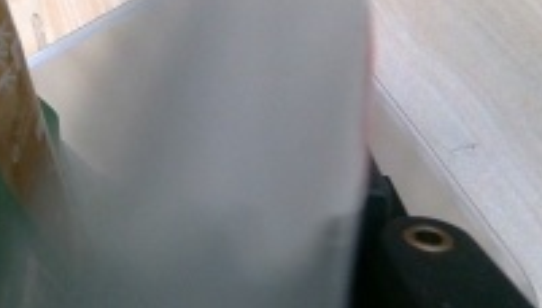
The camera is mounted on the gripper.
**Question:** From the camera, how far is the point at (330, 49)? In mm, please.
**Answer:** 254

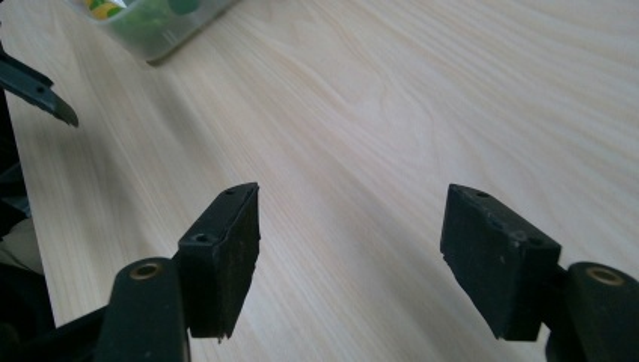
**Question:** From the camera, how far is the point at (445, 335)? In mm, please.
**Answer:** 143

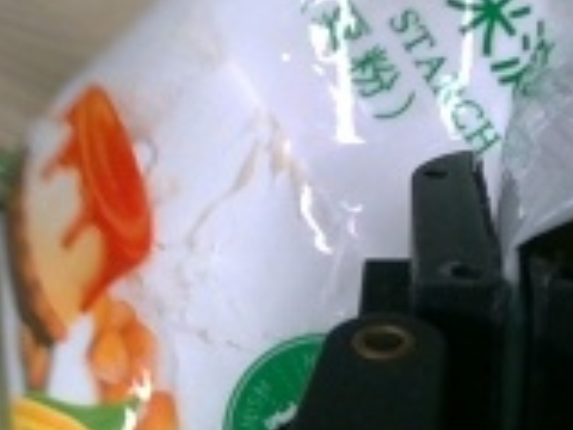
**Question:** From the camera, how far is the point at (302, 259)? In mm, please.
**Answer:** 100

